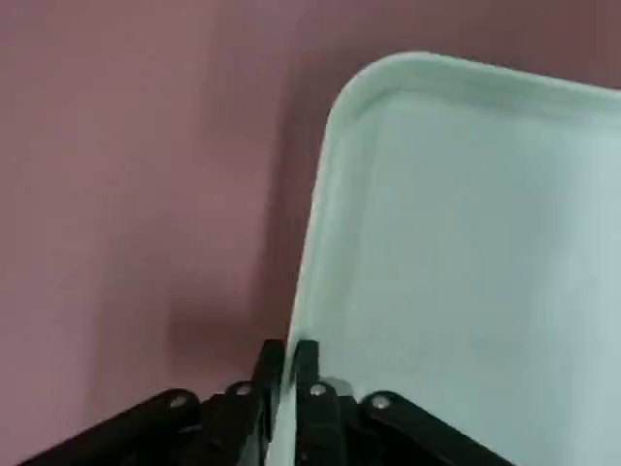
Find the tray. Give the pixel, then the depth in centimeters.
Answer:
(465, 243), 15.7 centimeters

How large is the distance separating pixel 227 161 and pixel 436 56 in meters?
0.090

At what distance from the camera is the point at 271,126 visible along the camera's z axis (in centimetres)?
15.2

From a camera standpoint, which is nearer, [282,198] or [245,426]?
[245,426]

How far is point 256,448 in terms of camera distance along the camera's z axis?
0.105 metres

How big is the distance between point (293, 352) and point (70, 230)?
104 millimetres

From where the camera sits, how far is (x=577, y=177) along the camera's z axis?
0.155 metres

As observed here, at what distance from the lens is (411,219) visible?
155 mm

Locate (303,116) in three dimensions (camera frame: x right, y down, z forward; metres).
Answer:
(-0.004, -0.049, 0.152)

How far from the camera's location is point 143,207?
153 millimetres

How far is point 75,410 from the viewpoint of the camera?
0.159 m

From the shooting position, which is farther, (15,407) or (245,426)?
(15,407)

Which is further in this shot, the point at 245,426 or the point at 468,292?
the point at 468,292

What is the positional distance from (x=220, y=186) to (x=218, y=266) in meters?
0.033

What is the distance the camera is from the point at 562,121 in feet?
0.502

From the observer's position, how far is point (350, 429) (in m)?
0.083

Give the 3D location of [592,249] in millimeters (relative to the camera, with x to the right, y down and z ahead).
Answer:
(119, 5, 158)

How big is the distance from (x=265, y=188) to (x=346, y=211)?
0.113 feet
